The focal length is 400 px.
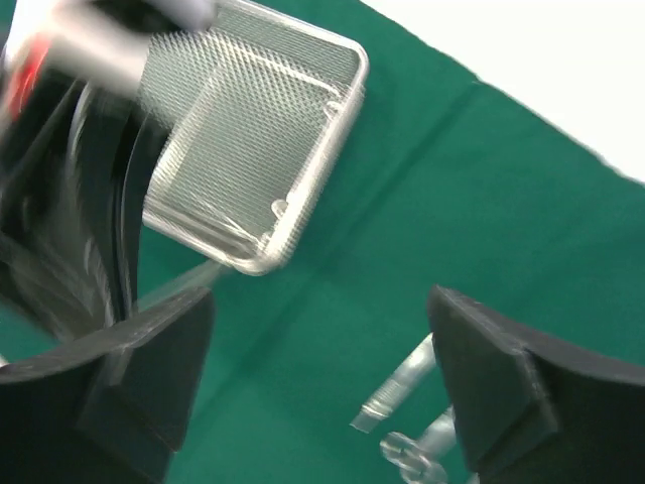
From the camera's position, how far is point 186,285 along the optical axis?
0.429m

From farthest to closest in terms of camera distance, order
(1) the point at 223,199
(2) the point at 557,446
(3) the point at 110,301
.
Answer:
1. (1) the point at 223,199
2. (3) the point at 110,301
3. (2) the point at 557,446

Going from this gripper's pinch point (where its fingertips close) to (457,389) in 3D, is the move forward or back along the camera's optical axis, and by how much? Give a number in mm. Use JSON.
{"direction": "back", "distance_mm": 32}

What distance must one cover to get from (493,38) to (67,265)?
0.489m

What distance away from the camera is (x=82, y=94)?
148 millimetres

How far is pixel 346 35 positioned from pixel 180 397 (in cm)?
46.2

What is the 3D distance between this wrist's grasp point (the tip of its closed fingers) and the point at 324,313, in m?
0.272

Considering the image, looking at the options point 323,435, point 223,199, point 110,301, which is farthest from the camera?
point 223,199

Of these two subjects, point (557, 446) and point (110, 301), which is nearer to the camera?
point (557, 446)

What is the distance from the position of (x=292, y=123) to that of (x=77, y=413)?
1.374 ft

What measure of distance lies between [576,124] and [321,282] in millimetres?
330

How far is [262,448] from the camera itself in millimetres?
395

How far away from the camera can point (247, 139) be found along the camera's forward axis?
0.455 m

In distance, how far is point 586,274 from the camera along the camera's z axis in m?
0.403

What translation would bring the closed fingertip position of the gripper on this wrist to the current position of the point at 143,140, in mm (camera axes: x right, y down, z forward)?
(-78, -65, 31)

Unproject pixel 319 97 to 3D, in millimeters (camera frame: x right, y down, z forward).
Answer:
(0, -165, 455)

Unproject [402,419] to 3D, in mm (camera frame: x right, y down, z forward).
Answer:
(82, 178, 392)

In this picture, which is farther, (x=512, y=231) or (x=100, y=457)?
(x=512, y=231)

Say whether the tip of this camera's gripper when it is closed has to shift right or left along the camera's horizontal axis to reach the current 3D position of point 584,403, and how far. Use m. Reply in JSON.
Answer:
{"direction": "right", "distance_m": 0.044}

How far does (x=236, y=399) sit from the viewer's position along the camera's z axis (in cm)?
40.5

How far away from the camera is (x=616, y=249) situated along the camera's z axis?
15.93 inches

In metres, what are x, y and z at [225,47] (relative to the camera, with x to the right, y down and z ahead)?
(-0.115, -0.233, 0.476)

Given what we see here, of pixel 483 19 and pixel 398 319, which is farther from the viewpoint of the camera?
pixel 483 19

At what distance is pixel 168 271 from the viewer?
43.3 centimetres

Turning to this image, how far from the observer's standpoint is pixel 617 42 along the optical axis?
44.3 centimetres

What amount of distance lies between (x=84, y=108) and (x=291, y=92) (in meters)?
0.338

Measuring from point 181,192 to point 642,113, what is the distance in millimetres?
517
